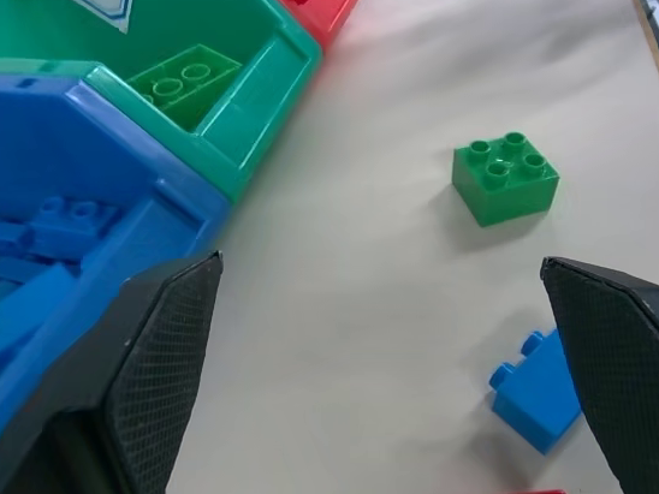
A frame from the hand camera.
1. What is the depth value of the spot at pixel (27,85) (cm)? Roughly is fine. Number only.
16
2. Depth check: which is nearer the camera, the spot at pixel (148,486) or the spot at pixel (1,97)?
spot at pixel (148,486)
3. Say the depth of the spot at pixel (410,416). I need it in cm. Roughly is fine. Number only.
15
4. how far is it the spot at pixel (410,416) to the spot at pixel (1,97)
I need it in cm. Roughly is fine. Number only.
17
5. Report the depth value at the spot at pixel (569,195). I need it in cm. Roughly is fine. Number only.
20
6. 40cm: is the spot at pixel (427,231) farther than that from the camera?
No
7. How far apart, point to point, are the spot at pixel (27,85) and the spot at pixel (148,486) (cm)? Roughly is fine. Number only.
14
